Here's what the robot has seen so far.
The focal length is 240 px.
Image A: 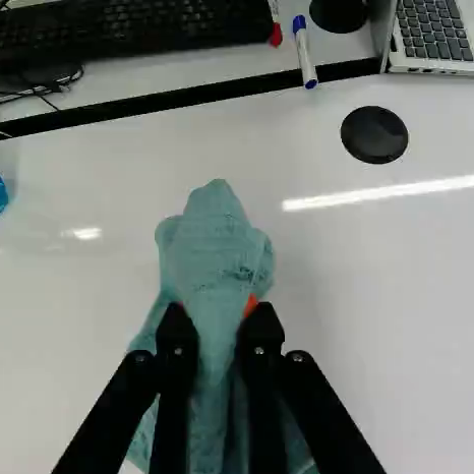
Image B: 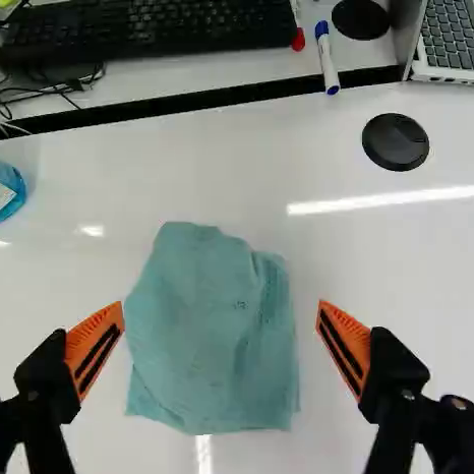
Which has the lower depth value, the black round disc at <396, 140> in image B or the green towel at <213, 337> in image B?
The green towel, it seems.
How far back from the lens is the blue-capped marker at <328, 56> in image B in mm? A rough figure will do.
Estimated at 344 mm.
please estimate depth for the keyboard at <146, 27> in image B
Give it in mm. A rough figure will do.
Depth: 348 mm.
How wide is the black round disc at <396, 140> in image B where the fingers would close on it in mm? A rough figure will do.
Best guess: 91 mm.
